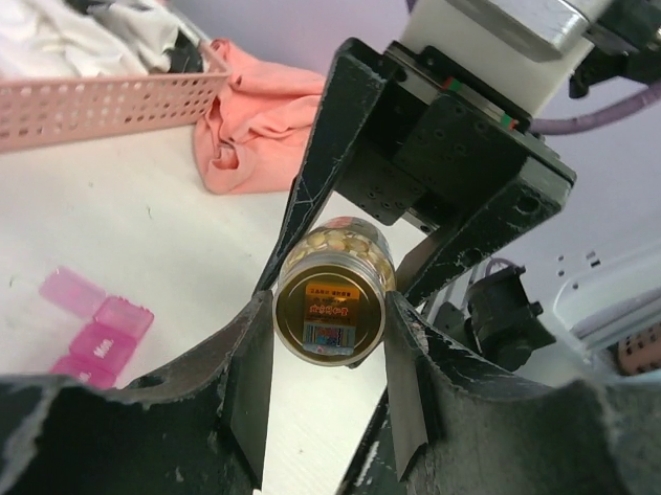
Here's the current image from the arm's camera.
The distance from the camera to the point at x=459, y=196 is 0.182 m.
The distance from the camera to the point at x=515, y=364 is 0.405 m.
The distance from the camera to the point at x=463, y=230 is 0.163 m.
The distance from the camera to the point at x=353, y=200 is 0.228 m.
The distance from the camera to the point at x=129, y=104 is 0.433 m.
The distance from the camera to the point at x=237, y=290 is 0.417 m.
